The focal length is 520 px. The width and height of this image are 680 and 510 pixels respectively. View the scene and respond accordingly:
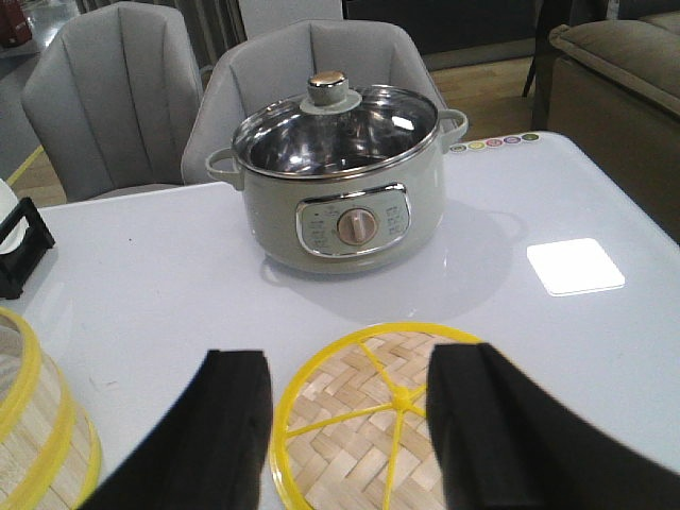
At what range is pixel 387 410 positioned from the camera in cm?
41.2

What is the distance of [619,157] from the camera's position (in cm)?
133.2

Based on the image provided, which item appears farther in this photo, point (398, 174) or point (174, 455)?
point (398, 174)

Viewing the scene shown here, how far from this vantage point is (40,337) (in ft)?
1.942

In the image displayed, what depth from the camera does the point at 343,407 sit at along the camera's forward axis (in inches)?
16.77

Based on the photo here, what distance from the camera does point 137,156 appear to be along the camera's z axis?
1500 millimetres

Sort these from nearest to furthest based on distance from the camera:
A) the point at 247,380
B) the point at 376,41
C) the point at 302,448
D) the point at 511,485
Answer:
the point at 511,485 < the point at 247,380 < the point at 302,448 < the point at 376,41

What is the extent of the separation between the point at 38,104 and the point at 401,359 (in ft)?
4.231

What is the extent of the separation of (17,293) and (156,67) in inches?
33.84

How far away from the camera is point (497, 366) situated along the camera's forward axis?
0.306ft

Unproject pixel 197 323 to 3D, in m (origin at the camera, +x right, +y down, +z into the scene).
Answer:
(-0.154, 0.089, 0.578)

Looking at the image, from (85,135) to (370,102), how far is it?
1.114m

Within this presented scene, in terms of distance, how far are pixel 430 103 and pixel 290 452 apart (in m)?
0.409

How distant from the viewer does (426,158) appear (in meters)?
0.555

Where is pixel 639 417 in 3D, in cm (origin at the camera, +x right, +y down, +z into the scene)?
(24.2, 14.0, 42.2)

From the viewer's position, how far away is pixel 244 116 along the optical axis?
3.115ft

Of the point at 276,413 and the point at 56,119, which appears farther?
the point at 56,119

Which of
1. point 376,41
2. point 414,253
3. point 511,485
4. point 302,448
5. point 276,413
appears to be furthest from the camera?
point 376,41

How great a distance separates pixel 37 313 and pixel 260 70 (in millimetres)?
548

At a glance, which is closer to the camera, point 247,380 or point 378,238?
point 247,380

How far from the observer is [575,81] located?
148.9cm

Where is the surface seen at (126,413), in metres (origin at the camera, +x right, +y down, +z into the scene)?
(-0.195, 0.159, 0.490)

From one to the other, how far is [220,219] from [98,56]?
0.898 metres
